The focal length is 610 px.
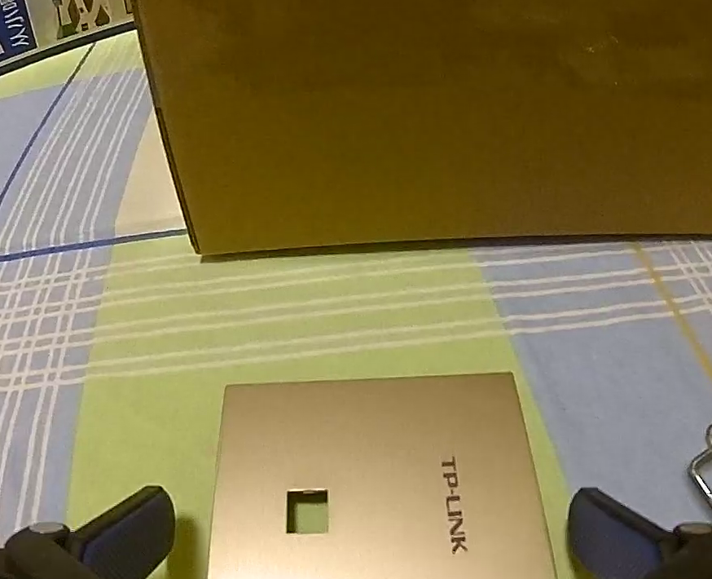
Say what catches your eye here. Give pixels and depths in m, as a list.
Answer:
- open brown cardboard box [537, 98]: 0.185 m
- flat silver TP-LINK panel [380, 513]: 0.148 m
- checked cloth [63, 316]: 0.215 m

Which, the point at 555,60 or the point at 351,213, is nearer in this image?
the point at 555,60

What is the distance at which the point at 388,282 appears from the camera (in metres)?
0.222

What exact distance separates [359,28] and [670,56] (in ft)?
0.334

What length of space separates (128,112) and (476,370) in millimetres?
250

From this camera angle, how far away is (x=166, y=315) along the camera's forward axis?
21.3 centimetres

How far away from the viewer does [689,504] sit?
0.152m

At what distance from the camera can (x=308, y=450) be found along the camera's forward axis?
16.3 cm

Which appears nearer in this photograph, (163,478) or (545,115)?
(163,478)

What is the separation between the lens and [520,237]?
0.779 ft

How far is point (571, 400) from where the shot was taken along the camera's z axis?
182 millimetres

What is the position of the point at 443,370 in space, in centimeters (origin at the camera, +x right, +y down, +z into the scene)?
(2.8, 2.6, 19.2)

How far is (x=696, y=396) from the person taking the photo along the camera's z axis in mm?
180

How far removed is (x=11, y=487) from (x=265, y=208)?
129 millimetres

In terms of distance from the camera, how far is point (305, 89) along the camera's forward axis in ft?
0.592

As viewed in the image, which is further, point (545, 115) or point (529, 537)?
point (545, 115)

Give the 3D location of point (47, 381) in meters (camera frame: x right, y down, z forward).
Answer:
(-0.109, 0.030, 0.194)

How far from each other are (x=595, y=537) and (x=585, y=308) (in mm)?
109
